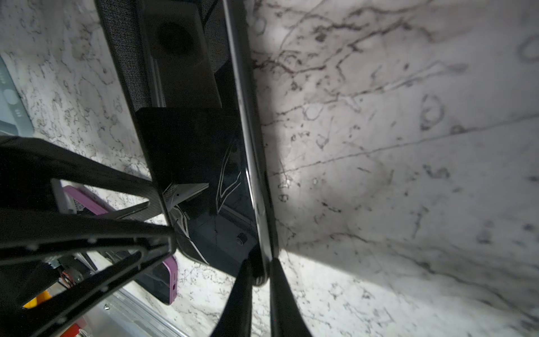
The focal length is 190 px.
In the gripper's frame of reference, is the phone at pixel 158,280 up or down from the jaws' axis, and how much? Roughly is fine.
0.08m down

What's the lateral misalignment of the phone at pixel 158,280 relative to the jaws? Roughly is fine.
0.09m to the left

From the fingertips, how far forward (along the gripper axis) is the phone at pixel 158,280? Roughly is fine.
about 0.05m

